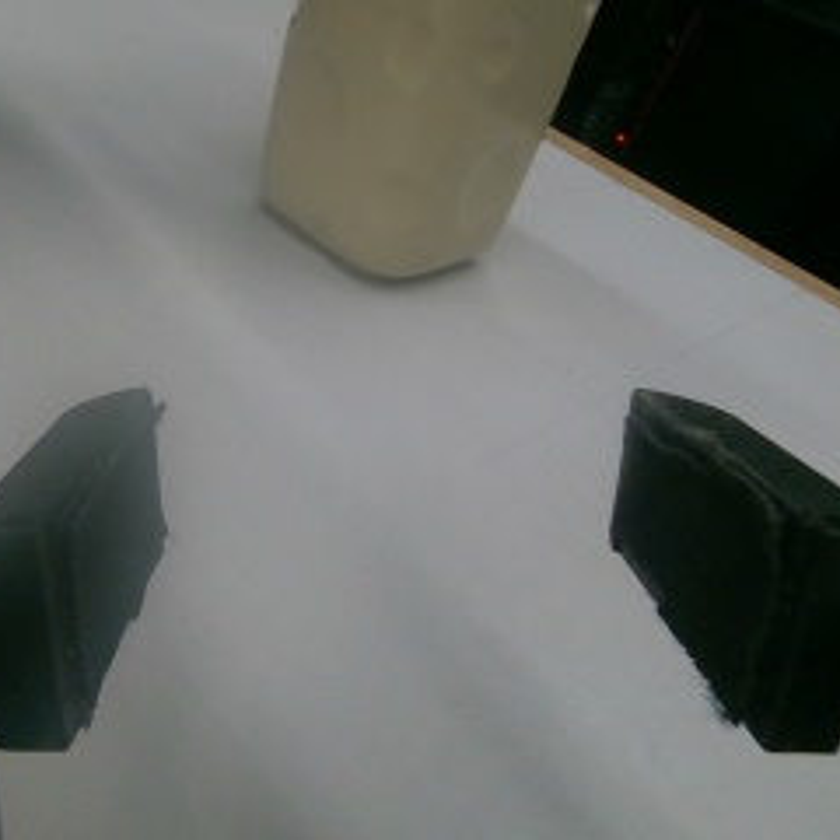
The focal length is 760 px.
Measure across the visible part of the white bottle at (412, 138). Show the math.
Physical size ≈ 9.7 cm
Endpoints: (267, 138), (540, 138)
Size in pixels = 540 - 267 = 273 px
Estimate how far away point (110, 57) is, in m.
0.388
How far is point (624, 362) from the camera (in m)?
0.284
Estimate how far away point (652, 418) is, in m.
0.094
